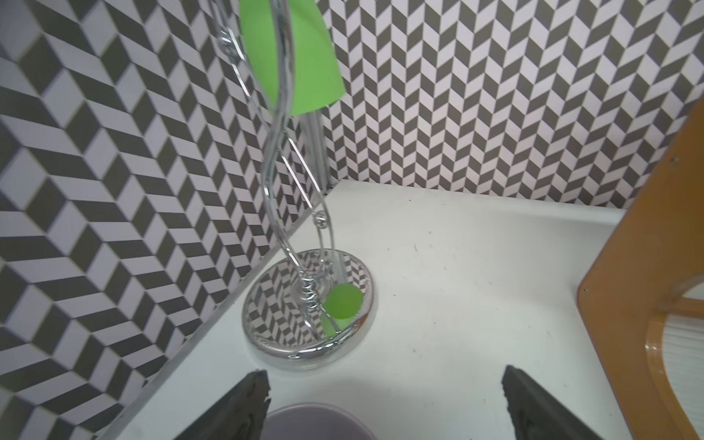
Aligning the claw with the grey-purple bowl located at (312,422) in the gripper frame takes 4 cm to the left and 9 cm down.
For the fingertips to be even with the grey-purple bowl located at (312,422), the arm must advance 3 cm.
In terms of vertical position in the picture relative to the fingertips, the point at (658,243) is further up.
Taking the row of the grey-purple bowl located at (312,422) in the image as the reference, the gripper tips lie above it.
